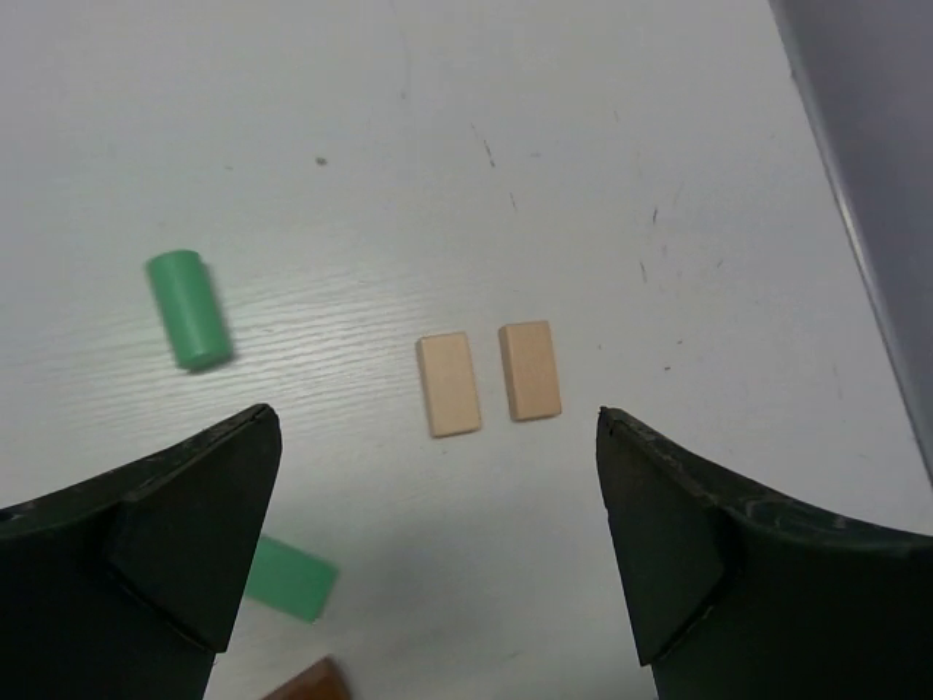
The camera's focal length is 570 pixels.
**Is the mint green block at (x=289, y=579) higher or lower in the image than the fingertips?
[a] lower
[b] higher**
[a]

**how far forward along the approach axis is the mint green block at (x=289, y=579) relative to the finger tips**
1.8 cm

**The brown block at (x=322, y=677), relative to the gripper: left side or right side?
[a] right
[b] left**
[b]

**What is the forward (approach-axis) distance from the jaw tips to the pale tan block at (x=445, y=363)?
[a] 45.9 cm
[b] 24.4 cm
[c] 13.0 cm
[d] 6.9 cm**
[c]

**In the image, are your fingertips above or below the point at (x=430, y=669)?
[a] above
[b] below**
[a]

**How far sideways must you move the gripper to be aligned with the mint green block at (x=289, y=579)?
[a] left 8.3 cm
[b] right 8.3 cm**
[a]

